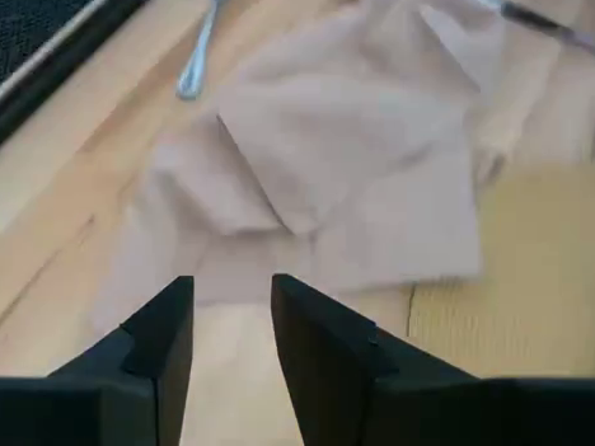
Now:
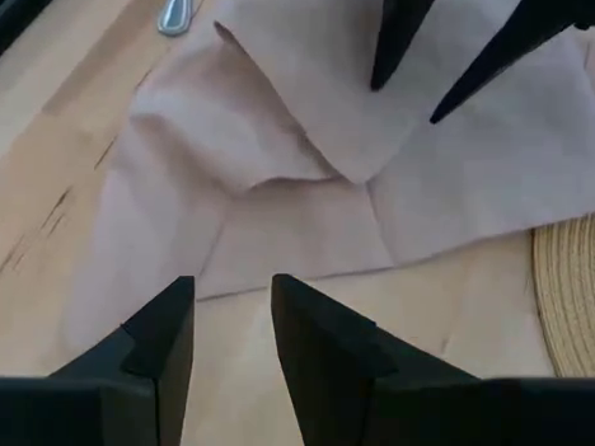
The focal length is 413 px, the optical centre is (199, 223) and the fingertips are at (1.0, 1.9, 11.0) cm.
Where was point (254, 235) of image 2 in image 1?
[225, 266]
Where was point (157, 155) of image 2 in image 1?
[164, 199]
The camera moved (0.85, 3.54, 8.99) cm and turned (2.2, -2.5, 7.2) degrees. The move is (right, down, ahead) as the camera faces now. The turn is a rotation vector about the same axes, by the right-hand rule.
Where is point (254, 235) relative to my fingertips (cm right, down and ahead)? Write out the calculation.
In image 1: (225, 266)
Lens distortion: small
Corrected for the turn = (225, 266) rotated by (-2.2, 2.5, -7.2) degrees = (250, 277)
Disparity in y = 277 - 235 = 42 px
Pixels from centre = 277 - 223 = 54 px
Depth = (focal length * move down - pixels from centre * move ahead) / disparity = (413 * 3.54 - 54 * 8.99) / 42 = (1462.02 - 485.46) / 42 = 976.56 / 42 = 23.3 cm
Right of the camera = (x - centre x) * depth / focal length = (254 - 199) * 23.3 / 413 = 3.1 cm
Down from the camera = (y - centre y) * depth / focal length = (235 - 223) * 23.3 / 413 = 0.7 cm
From the fingertips = (right, down, depth) - fingertips = (3.1, 0.7, 23.3) - (1.0, 1.9, 11.0) = (2.1, -1.2, 12.3) cm
Would the fingertips close on that exact spot? no
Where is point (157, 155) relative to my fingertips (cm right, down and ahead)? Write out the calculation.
In image 1: (164, 199)
Lens distortion: small
Corrected for the turn = (164, 199) rotated by (-2.2, 2.5, -7.2) degrees = (180, 218)
Disparity in y = 218 - 155 = 63 px
Pixels from centre = 218 - 223 = -5 px
Depth = (focal length * move down - pixels from centre * move ahead) / disparity = (413 * 3.54 - (-5) * 8.99) / 63 = (1462.02 - (-44.95)) / 63 = 1506.97 / 63 = 23.9 cm
Right of the camera = (x - centre x) * depth / focal length = (157 - 199) * 23.9 / 413 = -2.4 cm
Down from the camera = (y - centre y) * depth / focal length = (155 - 223) * 23.9 / 413 = -3.9 cm
From the fingertips = (right, down, depth) - fingertips = (-2.4, -3.9, 23.9) - (1.0, 1.9, 11.0) = (-3.4, -5.8, 12.9) cm
Would the fingertips close on that exact spot? no
